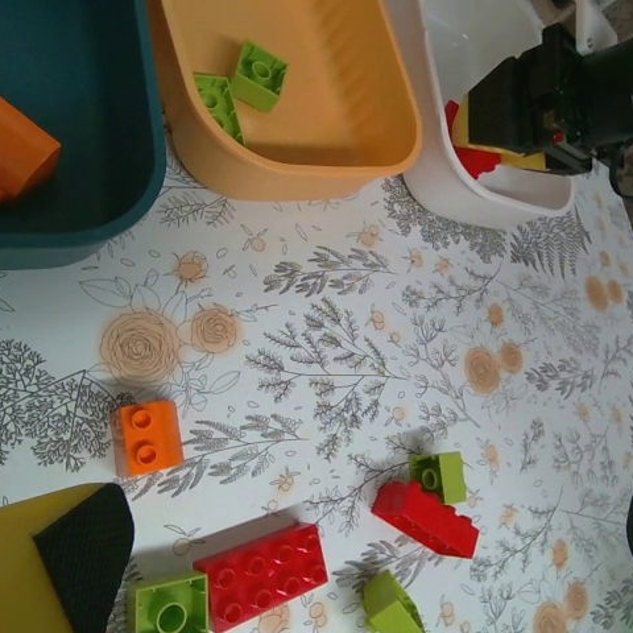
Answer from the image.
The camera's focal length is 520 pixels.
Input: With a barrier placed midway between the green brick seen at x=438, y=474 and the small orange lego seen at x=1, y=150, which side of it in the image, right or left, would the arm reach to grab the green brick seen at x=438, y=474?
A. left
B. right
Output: B
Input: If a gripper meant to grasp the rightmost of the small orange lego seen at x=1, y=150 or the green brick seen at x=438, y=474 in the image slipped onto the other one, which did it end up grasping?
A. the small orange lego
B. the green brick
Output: A
